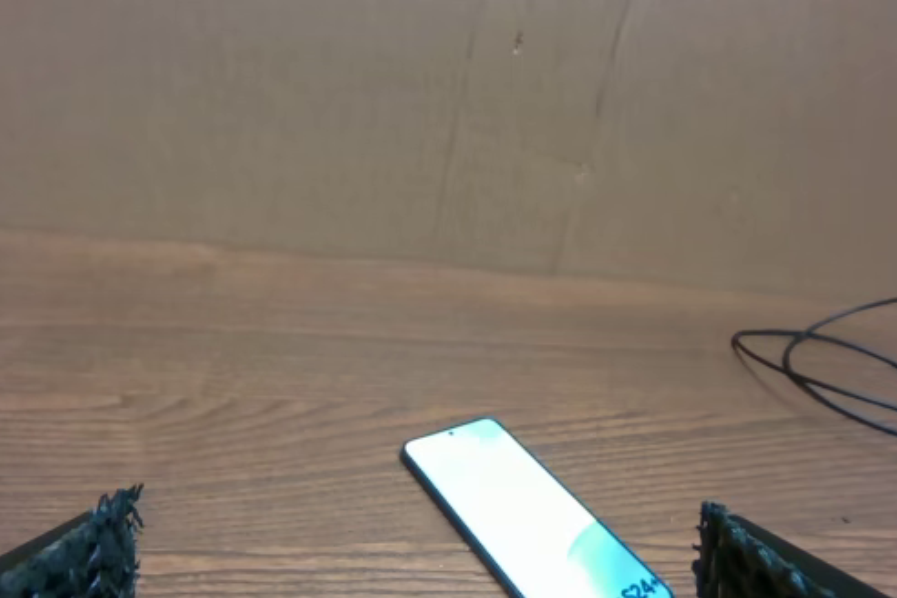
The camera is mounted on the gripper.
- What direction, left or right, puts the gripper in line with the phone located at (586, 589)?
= right
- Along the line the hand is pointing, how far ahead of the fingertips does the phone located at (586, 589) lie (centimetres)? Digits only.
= 13.6
